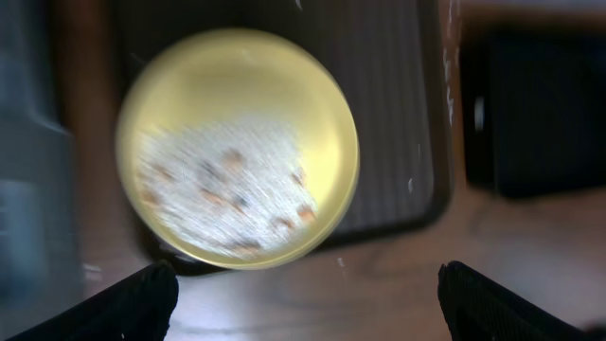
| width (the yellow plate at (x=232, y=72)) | 19 centimeters |
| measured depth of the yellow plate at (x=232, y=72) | 25 centimeters |
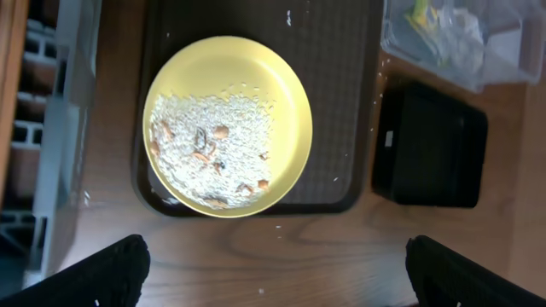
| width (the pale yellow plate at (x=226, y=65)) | 18 centimeters |
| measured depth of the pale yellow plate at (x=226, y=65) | 29 centimeters |
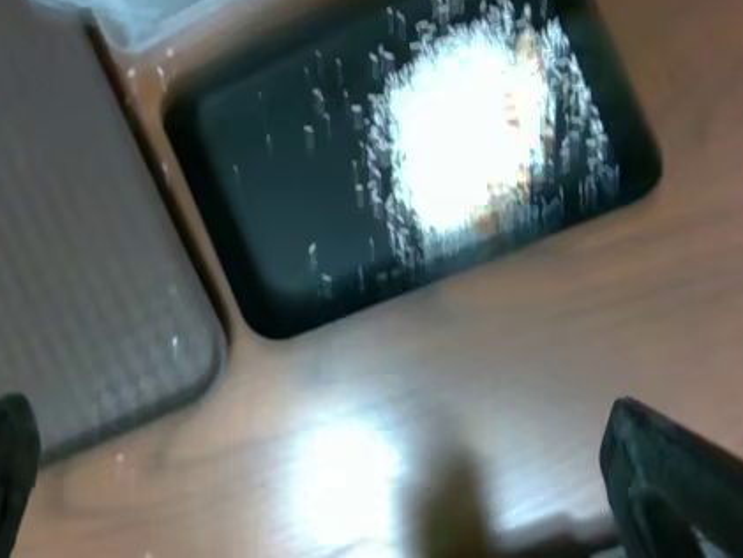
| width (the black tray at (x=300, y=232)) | 19 centimeters |
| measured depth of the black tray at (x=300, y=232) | 40 centimeters |
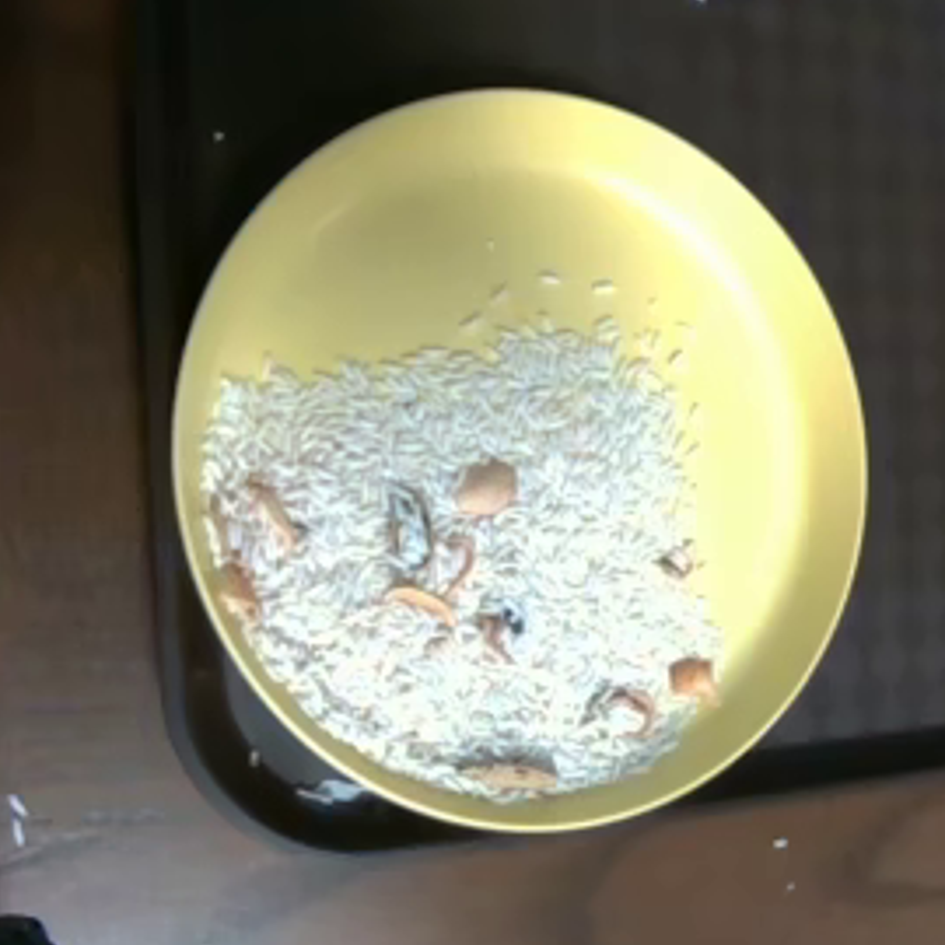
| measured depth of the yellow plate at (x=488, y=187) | 29 centimeters |
